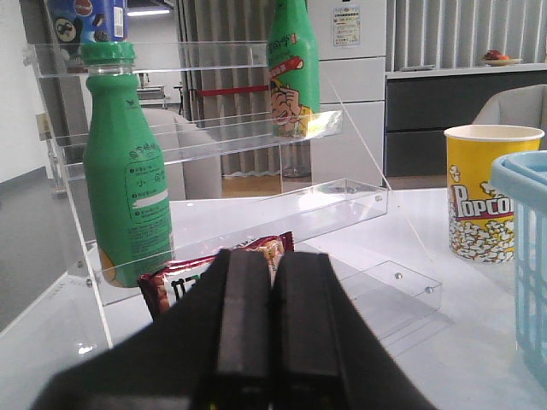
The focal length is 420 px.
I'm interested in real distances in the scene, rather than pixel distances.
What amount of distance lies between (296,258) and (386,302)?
437 mm

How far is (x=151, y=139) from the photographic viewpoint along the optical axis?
359 millimetres

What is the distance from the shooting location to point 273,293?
0.099 meters

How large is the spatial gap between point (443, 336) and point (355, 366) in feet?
1.381

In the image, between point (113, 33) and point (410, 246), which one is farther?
point (410, 246)

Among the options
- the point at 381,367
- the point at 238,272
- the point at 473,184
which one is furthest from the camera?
the point at 473,184

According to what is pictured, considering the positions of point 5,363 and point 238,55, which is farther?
point 238,55

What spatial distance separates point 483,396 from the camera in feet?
1.175

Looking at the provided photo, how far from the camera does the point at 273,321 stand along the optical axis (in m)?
0.088

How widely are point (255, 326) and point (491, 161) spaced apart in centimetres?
54.0

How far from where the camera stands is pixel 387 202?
0.527m

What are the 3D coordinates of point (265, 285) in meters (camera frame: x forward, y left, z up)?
(0.099, 0.002, -0.024)

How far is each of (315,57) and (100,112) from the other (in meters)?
0.277

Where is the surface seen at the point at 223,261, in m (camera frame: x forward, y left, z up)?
(0.107, 0.013, -0.019)

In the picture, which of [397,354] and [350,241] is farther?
[350,241]

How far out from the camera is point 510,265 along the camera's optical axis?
0.578m

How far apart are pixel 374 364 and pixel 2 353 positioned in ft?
1.699

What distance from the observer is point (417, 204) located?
84.2 centimetres

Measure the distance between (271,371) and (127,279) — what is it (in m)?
0.317

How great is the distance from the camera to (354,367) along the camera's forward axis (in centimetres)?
7.1

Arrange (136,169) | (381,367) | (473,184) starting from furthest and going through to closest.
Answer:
(473,184) → (136,169) → (381,367)

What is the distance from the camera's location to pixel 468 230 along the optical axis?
0.584m

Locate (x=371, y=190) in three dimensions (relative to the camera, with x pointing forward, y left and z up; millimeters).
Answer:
(535, -124, -6)
